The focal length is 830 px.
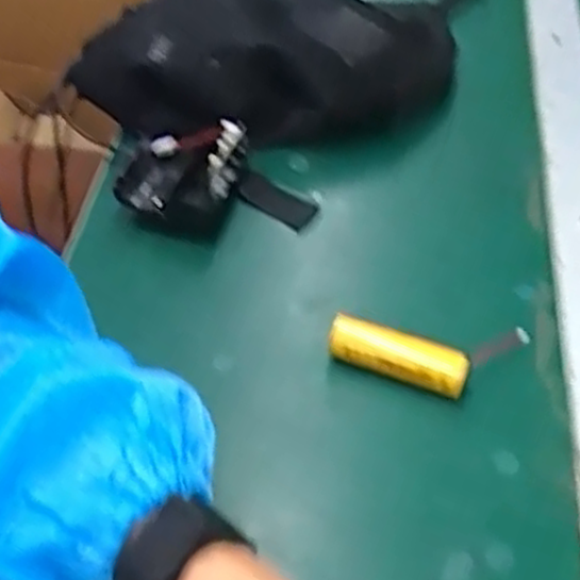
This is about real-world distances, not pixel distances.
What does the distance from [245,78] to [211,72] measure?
2.7 cm

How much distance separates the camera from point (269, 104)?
573mm

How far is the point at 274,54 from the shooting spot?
1.842 ft

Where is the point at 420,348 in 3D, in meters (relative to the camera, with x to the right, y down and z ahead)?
(0.070, 0.031, 0.448)

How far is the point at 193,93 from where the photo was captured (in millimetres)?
590

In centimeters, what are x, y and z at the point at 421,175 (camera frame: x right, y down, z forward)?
(8.8, -7.7, 56.6)

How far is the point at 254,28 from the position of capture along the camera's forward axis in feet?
1.857

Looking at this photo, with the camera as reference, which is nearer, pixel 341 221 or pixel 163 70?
pixel 341 221

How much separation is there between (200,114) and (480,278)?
22.8cm

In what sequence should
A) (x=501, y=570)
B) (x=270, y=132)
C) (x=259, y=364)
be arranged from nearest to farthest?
(x=501, y=570) < (x=259, y=364) < (x=270, y=132)

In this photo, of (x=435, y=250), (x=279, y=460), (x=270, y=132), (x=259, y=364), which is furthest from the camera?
(x=270, y=132)

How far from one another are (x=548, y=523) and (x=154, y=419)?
0.208 metres

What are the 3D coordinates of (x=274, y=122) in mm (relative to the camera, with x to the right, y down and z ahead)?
(-11, -115, 577)

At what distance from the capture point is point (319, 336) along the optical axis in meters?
0.485

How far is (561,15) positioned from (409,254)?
0.327 metres

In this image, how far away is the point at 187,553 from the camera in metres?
0.288

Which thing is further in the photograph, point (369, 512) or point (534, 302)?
point (534, 302)

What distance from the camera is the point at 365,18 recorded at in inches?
23.72

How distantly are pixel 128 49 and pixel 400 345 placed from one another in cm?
31.0

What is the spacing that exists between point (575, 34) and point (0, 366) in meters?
0.552

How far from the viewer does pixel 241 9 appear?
0.579 meters

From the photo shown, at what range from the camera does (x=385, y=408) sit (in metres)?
0.449
